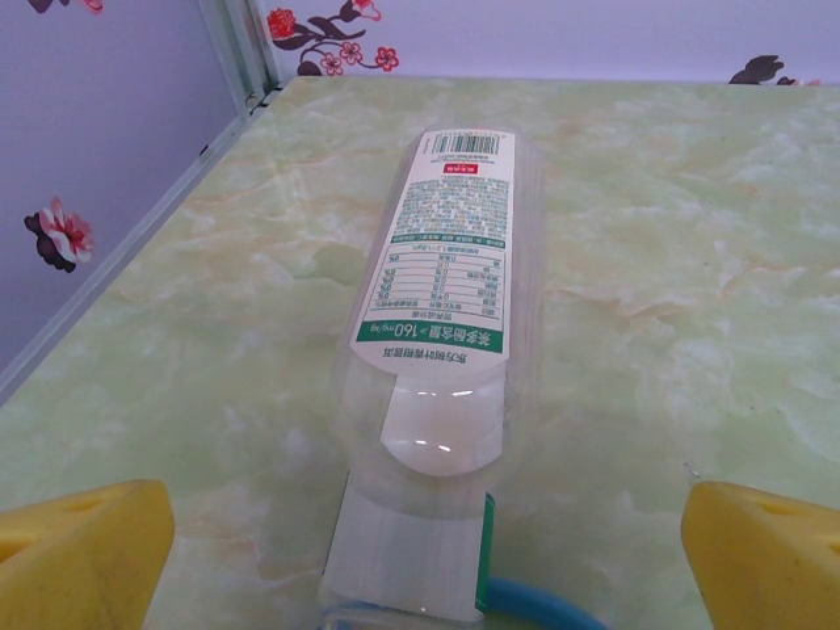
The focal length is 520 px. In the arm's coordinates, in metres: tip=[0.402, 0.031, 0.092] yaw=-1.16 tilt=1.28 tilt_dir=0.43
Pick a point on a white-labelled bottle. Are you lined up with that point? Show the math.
White-labelled bottle: pixel (440, 263)
Going straight down, the gripper lands at: (444, 598)
Offset right in the picture ~ 0.002 m
Offset up in the picture ~ 0.075 m
Picture right, in the arm's axes = (cos(yaw), sin(yaw)) = (cos(-1.16), sin(-1.16)) = (0.399, -0.917)
Picture up, in the arm's axes = (-sin(yaw), cos(yaw)) = (0.917, 0.399)
Move = offset right * picture right + offset up * picture up = 0.002 * (0.399, -0.917) + 0.075 * (0.917, 0.399) = (0.070, 0.028) m
Target = tip + move = (0.402, 0.031) + (0.070, 0.028) = (0.472, 0.059) m
Length of the move = sqrt(0.070**2 + 0.028**2) = 0.075 m
Lined up (within 0.02 m)? 0.075 >= 0.02, so no
